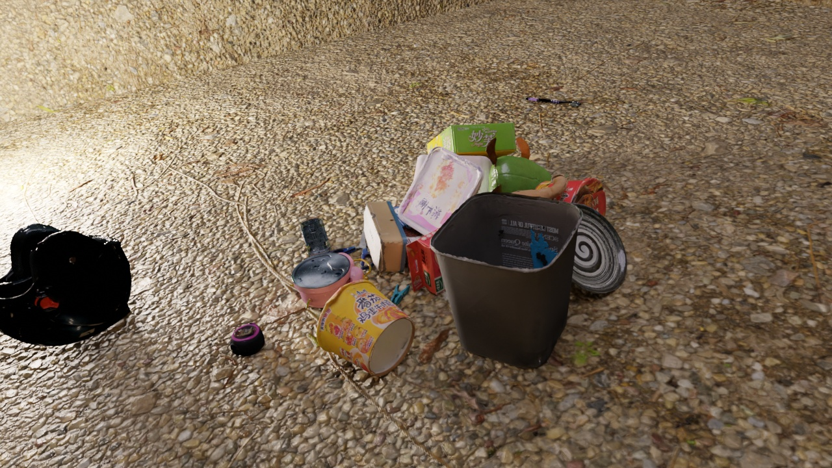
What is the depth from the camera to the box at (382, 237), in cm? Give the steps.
Edges: (384, 201), (384, 272)
Actual span across the line of sight ≈ 14.7 cm
Span in pixels = 272 - 201 = 71 px
Focal length ≈ 600 px
Depth = focal length * actual span / span in pixels = 600 * 14.7 / 71 = 124.2 cm
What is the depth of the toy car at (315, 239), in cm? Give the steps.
Edges: (310, 219), (320, 253)
Actual span across the line of sight ≈ 8.1 cm
Span in pixels = sqrt((320 - 310)^2 + (253 - 219)^2) = 35 px
Depth = focal length * actual span / span in pixels = 600 * 8.1 / 35 = 138.9 cm
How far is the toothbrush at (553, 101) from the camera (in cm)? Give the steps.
Edges: (525, 99), (580, 104)
Actual span across the line of sight ≈ 17.1 cm
Span in pixels = sqrt((580 - 525)^2 + (104 - 99)^2) = 55 px
Depth = focal length * actual span / span in pixels = 600 * 17.1 / 55 = 186.5 cm
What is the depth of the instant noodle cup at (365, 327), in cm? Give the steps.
Edges: (328, 299), (399, 363)
Actual span across the line of sight ≈ 15.6 cm
Span in pixels = sqrt((399 - 328)^2 + (363 - 299)^2) = 96 px
Depth = focal length * actual span / span in pixels = 600 * 15.6 / 96 = 97.5 cm
